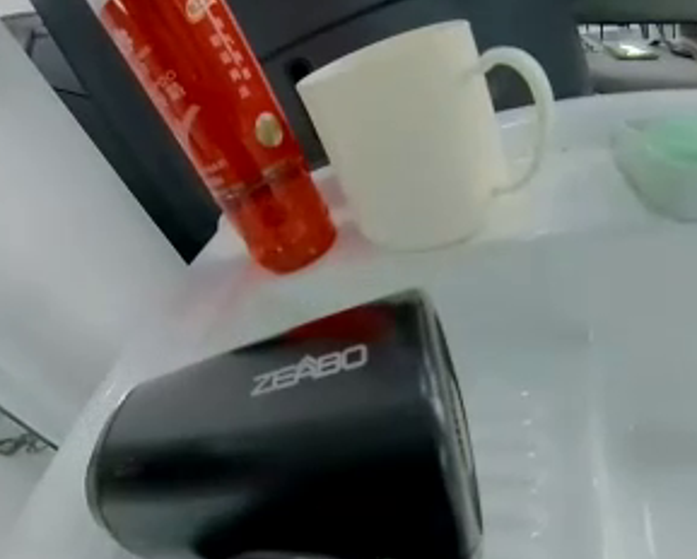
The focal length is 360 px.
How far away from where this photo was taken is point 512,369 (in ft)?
0.477

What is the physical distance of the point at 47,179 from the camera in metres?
0.294

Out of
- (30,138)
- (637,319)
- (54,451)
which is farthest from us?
(54,451)

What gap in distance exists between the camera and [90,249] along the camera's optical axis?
320 millimetres

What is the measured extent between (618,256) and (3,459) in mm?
567

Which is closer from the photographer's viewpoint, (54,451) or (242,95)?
(242,95)

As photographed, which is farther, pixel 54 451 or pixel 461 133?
pixel 54 451

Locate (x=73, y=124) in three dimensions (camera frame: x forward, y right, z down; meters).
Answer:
(0.331, -0.276, -0.181)

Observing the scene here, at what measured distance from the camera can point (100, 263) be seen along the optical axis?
0.326 meters

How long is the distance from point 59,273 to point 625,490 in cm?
42.0

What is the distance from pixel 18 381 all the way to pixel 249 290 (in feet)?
0.741

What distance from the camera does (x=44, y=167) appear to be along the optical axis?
29.4cm

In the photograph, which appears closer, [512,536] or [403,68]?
[512,536]

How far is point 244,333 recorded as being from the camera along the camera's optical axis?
0.196 meters

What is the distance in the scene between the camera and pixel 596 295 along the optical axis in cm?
14.8

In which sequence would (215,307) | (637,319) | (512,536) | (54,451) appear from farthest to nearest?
(54,451) → (215,307) → (637,319) → (512,536)

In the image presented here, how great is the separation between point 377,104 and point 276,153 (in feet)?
0.223

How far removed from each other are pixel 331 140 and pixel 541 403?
0.477 feet

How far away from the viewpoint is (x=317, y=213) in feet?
0.737

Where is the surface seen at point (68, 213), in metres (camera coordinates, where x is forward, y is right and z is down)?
(0.308, -0.264, -0.080)

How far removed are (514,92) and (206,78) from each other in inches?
11.87

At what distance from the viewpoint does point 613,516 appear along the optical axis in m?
0.096

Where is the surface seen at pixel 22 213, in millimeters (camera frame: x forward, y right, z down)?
(266, -283, -80)
